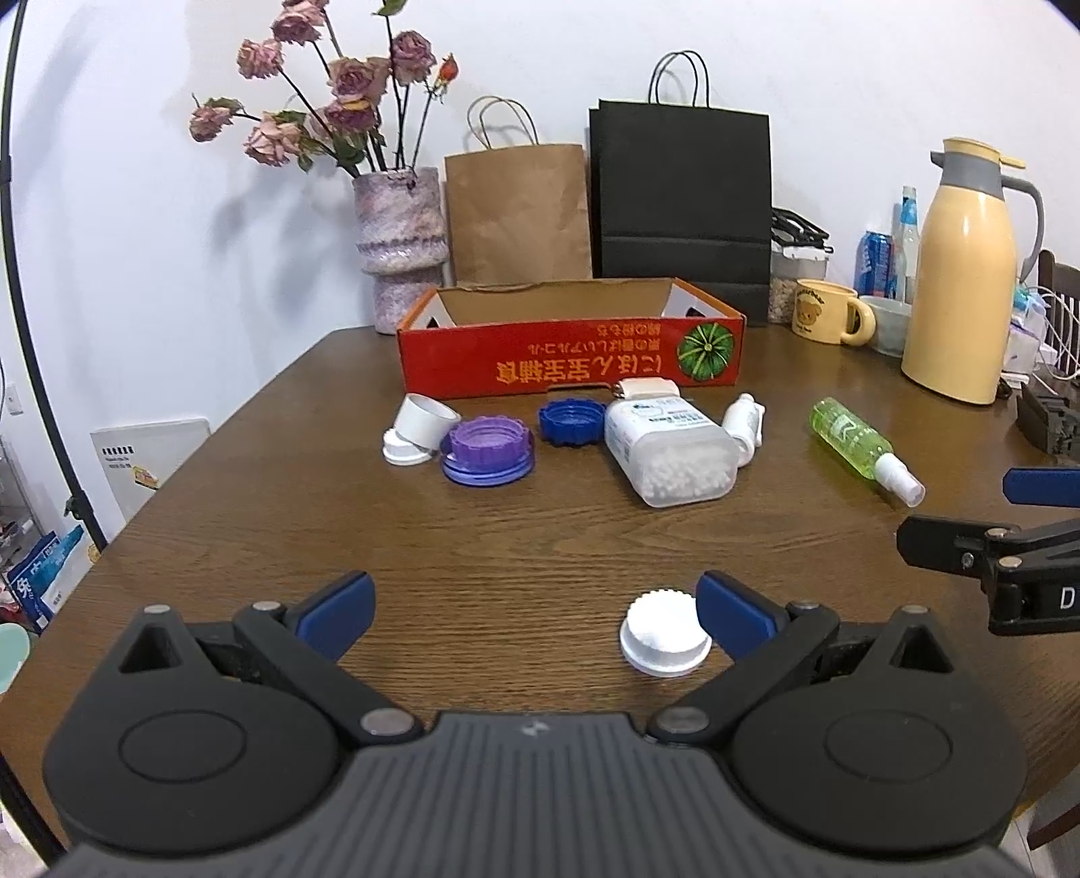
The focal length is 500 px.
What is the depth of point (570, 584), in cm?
24.7
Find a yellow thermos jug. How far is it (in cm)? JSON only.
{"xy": [962, 340], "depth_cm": 40.8}
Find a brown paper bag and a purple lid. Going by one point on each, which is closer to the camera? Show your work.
Brown paper bag: at (515, 202), depth ≈ 65.7 cm
Purple lid: at (497, 443), depth ≈ 33.3 cm
Comparison: 33.3 < 65.7
Closer: purple lid
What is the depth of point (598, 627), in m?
0.221
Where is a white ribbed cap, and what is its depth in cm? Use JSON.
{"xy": [661, 638], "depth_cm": 19.3}
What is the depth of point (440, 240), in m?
0.663
